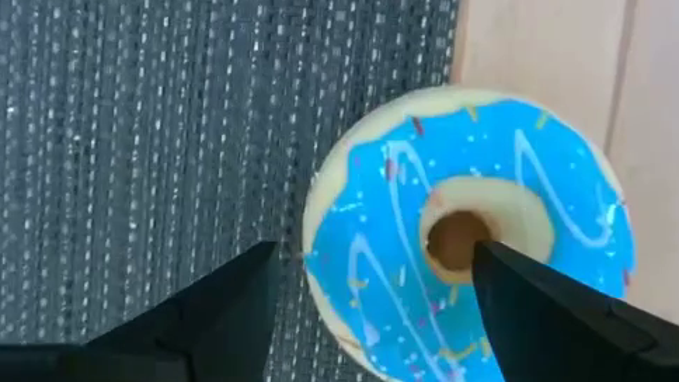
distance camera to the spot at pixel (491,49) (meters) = 0.13
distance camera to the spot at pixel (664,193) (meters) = 0.13
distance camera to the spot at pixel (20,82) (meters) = 0.14
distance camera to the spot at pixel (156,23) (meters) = 0.14
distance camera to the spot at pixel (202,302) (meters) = 0.07
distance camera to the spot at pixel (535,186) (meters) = 0.10
